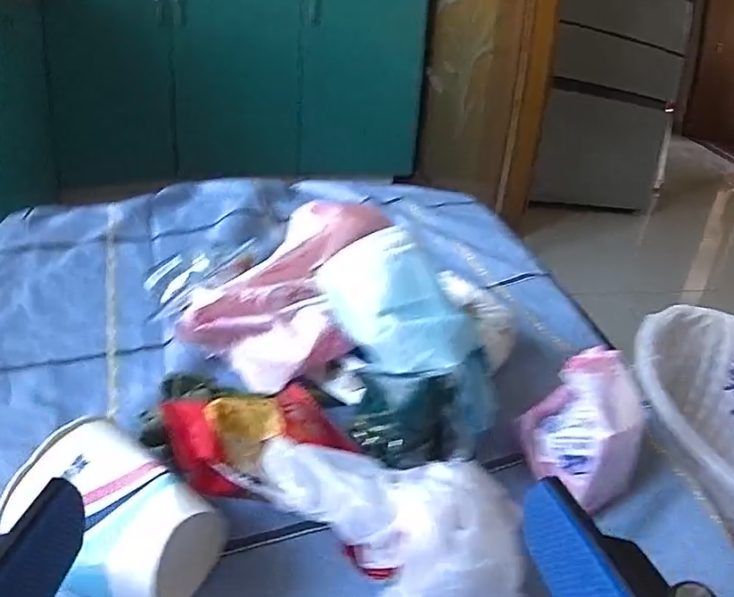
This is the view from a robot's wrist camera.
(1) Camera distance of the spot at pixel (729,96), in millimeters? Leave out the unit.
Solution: 4103
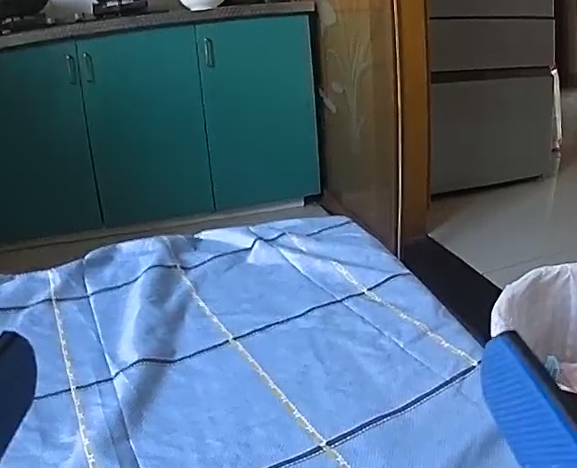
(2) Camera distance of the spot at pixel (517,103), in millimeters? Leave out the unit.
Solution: 2103
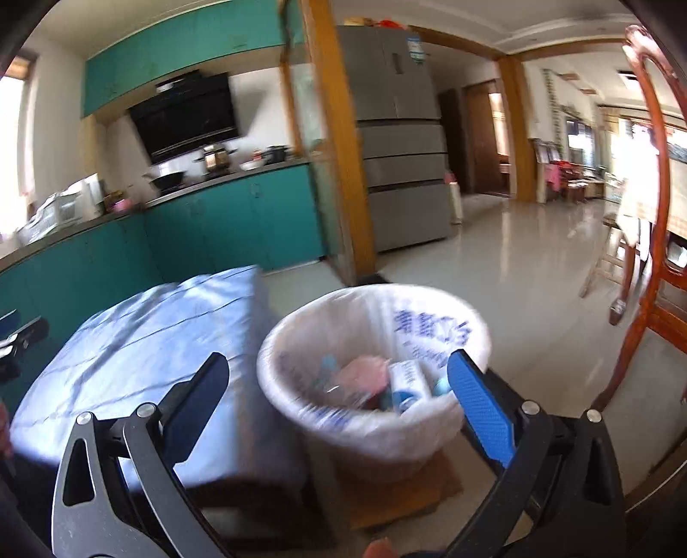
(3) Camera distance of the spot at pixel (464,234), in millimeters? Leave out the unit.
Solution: 2183
